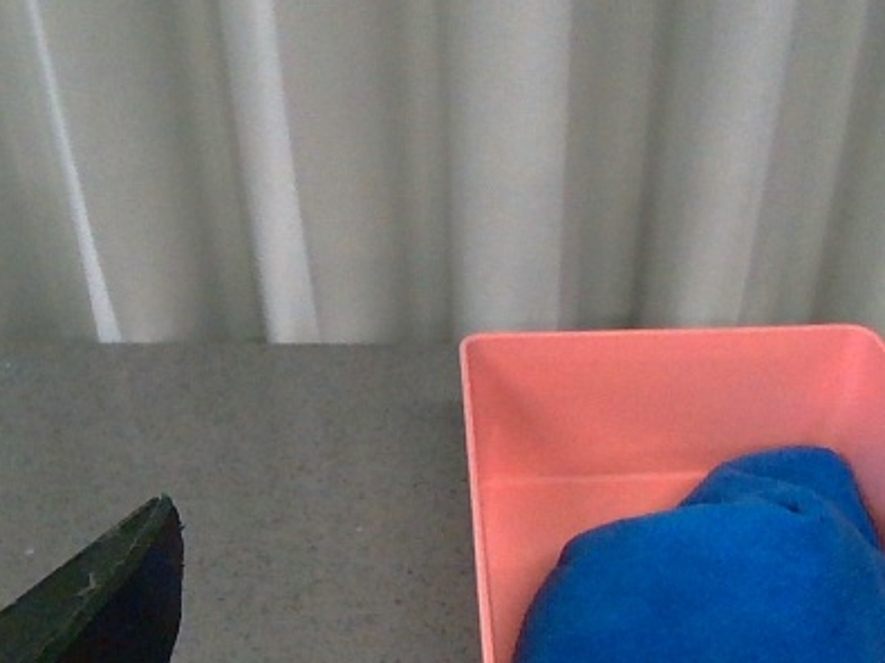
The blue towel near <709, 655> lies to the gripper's right.
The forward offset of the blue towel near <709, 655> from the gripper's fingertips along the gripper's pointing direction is 16.2 centimeters.
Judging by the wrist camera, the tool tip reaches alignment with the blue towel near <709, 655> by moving down.
